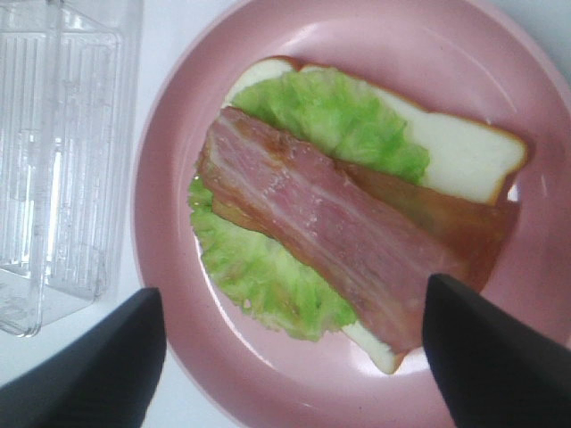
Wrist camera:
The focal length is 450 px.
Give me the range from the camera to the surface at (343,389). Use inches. 8.4 inches
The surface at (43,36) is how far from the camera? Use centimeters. 30.5 centimeters
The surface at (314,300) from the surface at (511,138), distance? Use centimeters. 10.2 centimeters
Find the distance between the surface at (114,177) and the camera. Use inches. 11.1 inches
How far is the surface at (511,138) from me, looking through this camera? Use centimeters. 16.6 centimeters
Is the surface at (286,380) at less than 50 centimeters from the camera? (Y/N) Y
